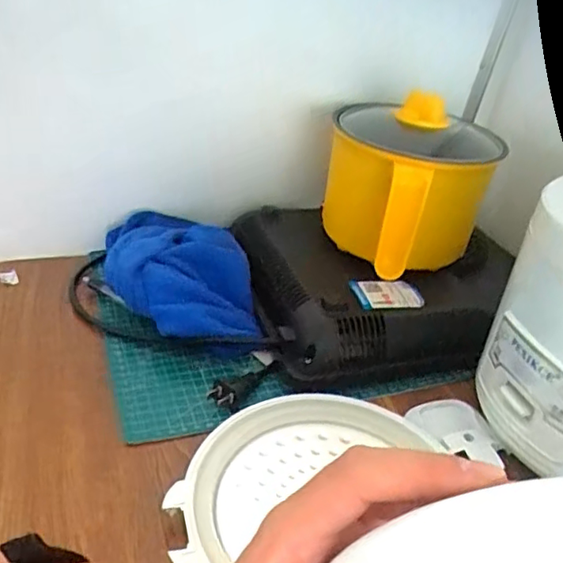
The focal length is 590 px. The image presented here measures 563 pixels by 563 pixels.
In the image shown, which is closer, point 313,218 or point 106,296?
point 106,296

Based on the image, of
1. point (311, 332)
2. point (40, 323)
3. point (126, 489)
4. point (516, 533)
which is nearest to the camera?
point (516, 533)

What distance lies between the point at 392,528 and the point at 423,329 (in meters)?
0.35

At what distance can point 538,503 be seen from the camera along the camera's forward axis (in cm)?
19.2

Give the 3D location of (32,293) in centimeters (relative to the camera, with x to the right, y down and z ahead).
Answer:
(-25.6, 1.3, 60.3)

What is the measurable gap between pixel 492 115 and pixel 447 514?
0.66 m

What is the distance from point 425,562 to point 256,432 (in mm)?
249

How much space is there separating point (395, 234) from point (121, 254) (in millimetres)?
259

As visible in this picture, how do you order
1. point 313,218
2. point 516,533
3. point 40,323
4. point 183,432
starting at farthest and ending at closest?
point 313,218, point 40,323, point 183,432, point 516,533

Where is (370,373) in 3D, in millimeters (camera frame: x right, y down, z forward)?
(83, 85, 543)

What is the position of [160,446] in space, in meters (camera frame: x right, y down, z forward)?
(-0.093, 0.126, 0.448)

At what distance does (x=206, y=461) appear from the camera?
416mm

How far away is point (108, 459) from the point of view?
431 mm

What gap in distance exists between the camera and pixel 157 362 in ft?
1.70

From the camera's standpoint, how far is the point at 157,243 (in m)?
0.57

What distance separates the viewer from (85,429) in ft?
1.49

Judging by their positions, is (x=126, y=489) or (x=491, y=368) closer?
(x=126, y=489)

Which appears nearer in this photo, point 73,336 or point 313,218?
point 73,336

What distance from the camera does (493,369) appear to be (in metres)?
0.46

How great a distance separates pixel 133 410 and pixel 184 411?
4.2cm

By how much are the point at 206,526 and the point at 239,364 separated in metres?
0.16

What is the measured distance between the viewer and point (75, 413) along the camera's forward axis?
471 mm

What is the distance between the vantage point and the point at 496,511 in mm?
195
